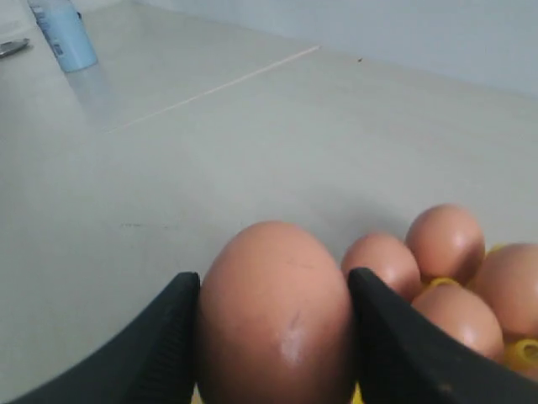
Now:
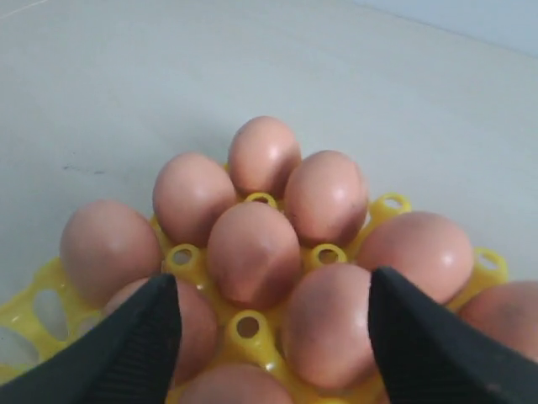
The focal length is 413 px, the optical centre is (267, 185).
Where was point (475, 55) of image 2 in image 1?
out of view
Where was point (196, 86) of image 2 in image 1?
[348, 168]
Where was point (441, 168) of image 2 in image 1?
out of view
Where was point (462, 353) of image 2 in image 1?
on the gripper
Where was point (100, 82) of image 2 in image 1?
[261, 164]
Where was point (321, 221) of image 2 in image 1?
[522, 314]
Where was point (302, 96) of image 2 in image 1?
[458, 180]
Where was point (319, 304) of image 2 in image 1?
out of view
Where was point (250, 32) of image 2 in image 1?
[395, 119]
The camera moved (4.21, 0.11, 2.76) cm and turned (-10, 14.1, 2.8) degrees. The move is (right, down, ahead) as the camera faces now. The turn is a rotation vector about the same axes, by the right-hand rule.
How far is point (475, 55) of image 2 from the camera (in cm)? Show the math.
Same point in image 1: out of view, so can't triangulate
Depth: about 37.9 cm
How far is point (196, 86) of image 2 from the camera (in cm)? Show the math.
Same point in image 1: (348, 168)
Lens distortion: small
With the camera's turn undone = (348, 168) rotated by (10, -14.1, -2.8) degrees = (243, 94)
Shift in x = 243 - 196 = 47 px
Pixels from centre = 243 - 267 = -24 px
Depth = (focal length * move right - pixels from centre * move ahead) / shift = (413 * 4.21 - (-24) * 2.76) / 47 = (1738.73 - (-66.24)) / 47 = 1804.97 / 47 = 38.4 cm
